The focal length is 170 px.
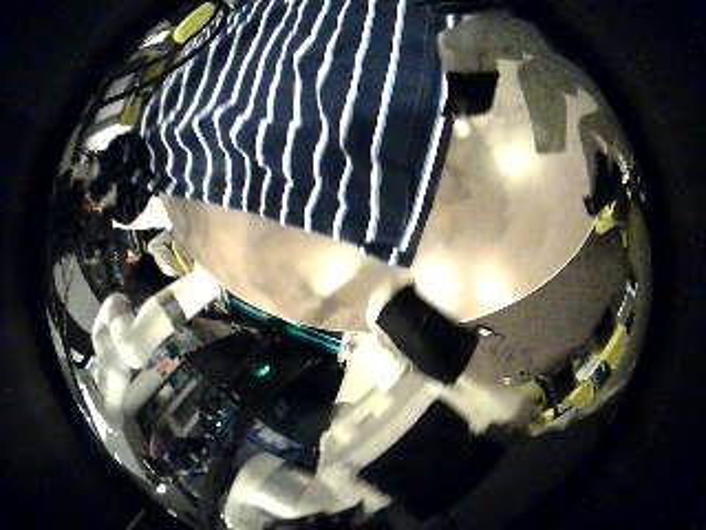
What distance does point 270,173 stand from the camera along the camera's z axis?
0.473ft

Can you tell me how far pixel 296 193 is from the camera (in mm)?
144

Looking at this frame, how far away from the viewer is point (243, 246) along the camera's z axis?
201 mm

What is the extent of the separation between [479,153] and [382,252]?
115 mm

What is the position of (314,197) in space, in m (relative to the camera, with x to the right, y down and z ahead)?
(-0.029, -0.056, 0.141)

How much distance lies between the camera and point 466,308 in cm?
14.3

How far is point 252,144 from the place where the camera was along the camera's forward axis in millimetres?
127

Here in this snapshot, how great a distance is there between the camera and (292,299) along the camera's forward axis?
0.211m

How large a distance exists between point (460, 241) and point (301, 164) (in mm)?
151

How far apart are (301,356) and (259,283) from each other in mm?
238

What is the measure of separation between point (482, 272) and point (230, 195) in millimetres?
273

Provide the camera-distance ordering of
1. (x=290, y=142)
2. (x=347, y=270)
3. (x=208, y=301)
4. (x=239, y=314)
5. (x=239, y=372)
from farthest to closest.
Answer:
(x=239, y=314) → (x=208, y=301) → (x=239, y=372) → (x=347, y=270) → (x=290, y=142)

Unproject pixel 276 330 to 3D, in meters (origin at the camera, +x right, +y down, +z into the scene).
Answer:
(-0.166, 0.165, 0.360)

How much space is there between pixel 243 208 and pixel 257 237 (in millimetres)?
38

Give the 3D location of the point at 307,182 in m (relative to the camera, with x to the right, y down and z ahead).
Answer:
(-0.035, -0.070, 0.138)

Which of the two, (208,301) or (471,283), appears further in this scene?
(208,301)

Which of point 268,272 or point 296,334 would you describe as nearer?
point 268,272

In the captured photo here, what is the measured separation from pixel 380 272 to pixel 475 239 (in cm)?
9.0

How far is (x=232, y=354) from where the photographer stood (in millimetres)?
333

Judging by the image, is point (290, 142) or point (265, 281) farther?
point (265, 281)

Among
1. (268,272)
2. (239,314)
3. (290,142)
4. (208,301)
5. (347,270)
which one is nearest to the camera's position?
(290,142)

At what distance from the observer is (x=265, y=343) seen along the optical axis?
12.61 inches

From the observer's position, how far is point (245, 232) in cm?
19.0
